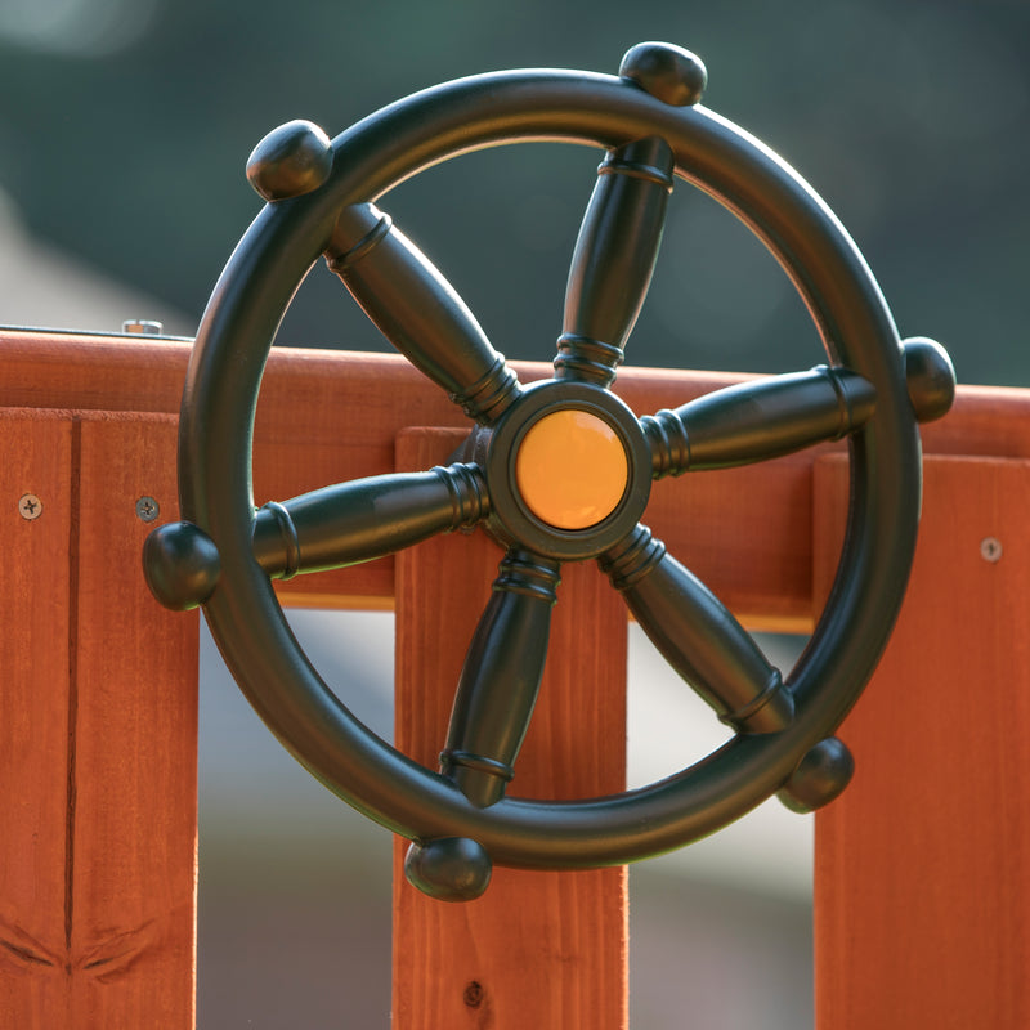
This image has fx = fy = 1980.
the orange center cap at (571, 469) depth (from camera) = 29 inches
required jaw opening for the turned wooden-style spoke at (500, 677) = 1 inch
the turned wooden-style spoke at (500, 677) major axis length = 4 inches
